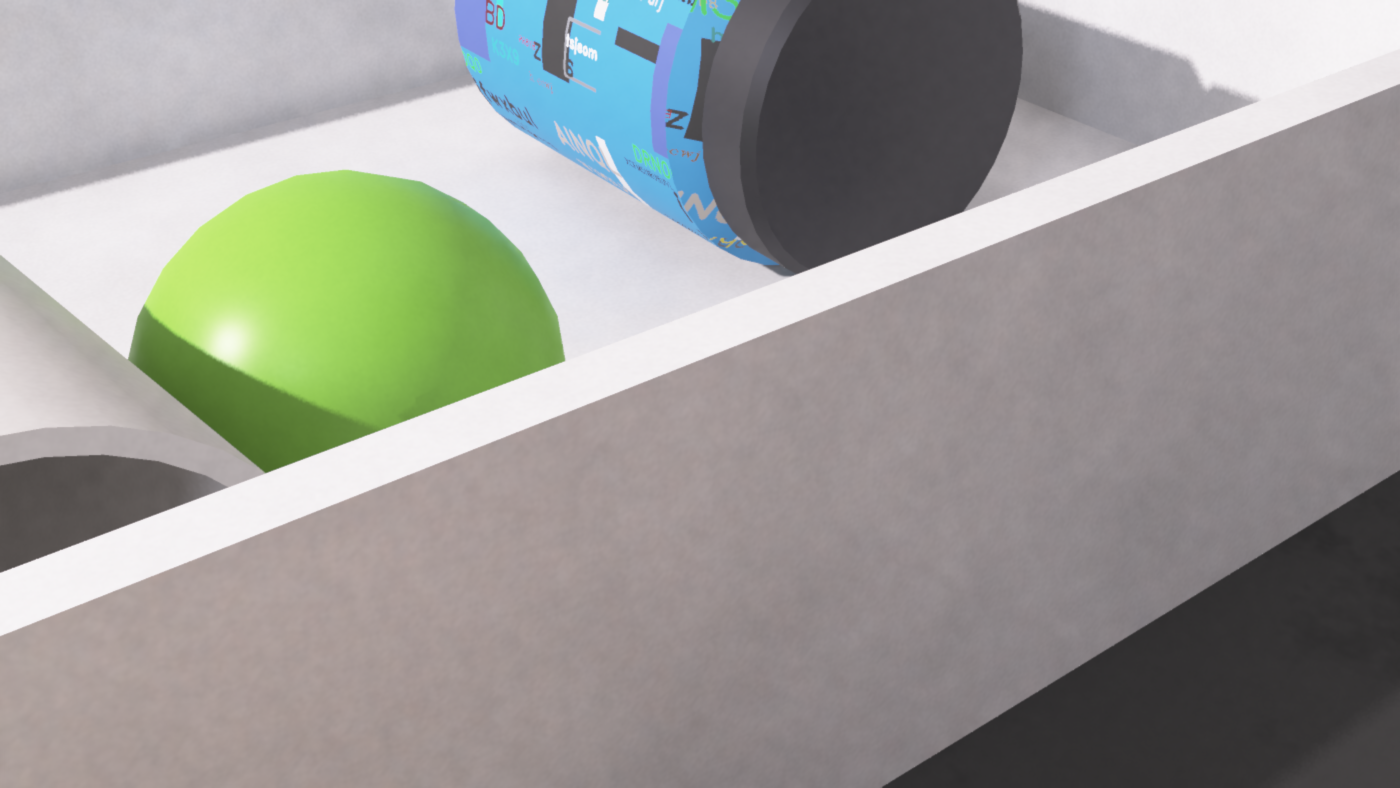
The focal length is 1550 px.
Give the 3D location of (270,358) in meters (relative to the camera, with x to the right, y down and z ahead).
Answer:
(-0.053, -0.004, 0.191)

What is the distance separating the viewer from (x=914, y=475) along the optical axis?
0.175 metres

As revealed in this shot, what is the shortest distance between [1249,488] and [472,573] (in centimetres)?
13.4

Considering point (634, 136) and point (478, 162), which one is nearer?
point (634, 136)

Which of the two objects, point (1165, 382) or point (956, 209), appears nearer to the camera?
point (1165, 382)

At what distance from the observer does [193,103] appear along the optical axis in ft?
1.212

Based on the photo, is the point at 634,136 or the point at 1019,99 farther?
the point at 1019,99

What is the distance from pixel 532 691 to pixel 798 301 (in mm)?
47

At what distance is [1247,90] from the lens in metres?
0.337

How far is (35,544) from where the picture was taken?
21.2cm

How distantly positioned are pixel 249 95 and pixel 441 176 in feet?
0.194

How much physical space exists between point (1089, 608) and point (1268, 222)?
0.057 m

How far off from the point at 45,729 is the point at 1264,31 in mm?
289

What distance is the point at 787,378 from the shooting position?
0.508ft

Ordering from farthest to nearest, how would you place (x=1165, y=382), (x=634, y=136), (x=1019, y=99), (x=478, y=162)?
(x=1019, y=99) > (x=478, y=162) > (x=634, y=136) > (x=1165, y=382)

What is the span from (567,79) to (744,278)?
53mm

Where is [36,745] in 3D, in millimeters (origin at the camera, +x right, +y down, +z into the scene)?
(-51, 27, 120)

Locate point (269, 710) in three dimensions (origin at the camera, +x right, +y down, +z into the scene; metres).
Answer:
(-0.037, 0.027, 0.133)

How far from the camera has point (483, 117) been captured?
1.267ft

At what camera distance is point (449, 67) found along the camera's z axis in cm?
40.7

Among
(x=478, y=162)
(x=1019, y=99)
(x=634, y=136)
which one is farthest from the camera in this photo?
(x=1019, y=99)

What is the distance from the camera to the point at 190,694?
0.127 meters

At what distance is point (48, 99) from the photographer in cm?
34.9
